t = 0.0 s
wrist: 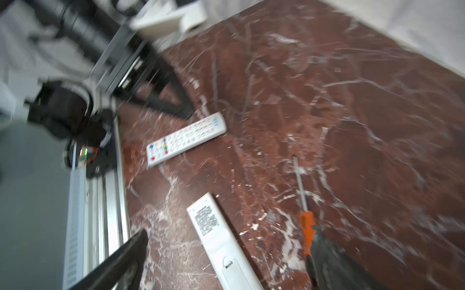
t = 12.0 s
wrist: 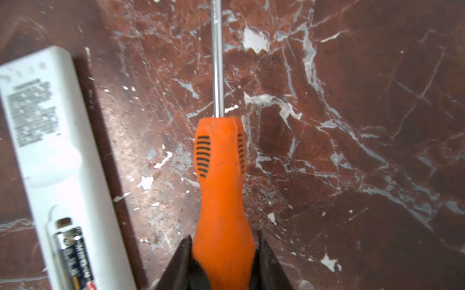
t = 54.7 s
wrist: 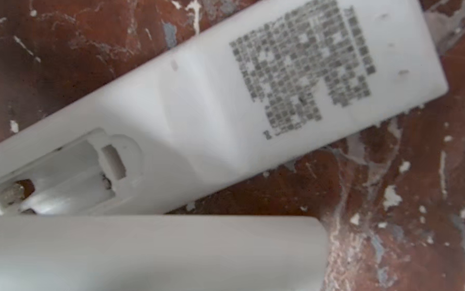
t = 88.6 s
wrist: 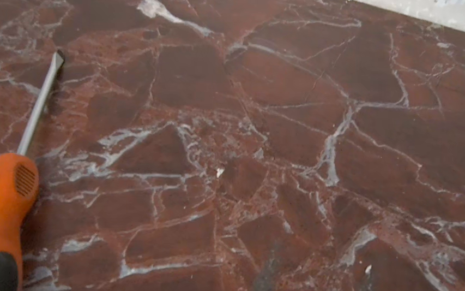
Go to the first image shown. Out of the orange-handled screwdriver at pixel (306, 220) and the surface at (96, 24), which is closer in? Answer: The surface at (96, 24)
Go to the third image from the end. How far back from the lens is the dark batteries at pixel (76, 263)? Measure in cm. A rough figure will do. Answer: 12 cm
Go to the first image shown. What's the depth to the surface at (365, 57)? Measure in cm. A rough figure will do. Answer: 39 cm
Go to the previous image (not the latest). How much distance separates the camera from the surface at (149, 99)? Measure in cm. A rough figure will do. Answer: 12 cm
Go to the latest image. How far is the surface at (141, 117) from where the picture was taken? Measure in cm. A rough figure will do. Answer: 25 cm
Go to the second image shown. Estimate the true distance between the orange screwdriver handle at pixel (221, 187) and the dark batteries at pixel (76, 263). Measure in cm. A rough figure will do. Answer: 12 cm
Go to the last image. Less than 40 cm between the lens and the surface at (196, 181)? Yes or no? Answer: Yes
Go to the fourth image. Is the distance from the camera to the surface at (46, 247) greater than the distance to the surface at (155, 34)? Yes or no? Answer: No
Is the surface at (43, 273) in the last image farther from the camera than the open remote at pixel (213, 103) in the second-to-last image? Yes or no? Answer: Yes
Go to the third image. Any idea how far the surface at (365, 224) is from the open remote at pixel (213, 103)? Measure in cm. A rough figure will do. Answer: 7 cm
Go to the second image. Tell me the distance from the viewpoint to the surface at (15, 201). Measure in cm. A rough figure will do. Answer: 14 cm
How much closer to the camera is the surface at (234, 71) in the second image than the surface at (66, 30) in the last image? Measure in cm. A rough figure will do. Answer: 17 cm
